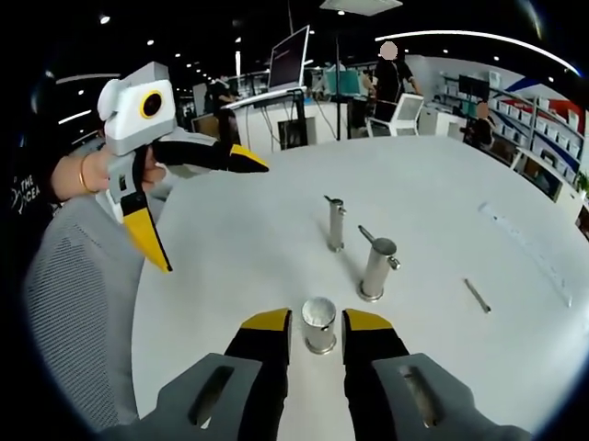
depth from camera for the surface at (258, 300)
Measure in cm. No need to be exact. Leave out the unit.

18

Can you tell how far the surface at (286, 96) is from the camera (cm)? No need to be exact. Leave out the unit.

52

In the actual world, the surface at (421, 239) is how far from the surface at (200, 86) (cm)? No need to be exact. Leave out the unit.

493

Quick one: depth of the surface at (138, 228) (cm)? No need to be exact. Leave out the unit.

9

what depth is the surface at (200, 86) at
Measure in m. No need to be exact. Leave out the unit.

3.08

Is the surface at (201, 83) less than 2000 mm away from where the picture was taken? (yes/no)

no

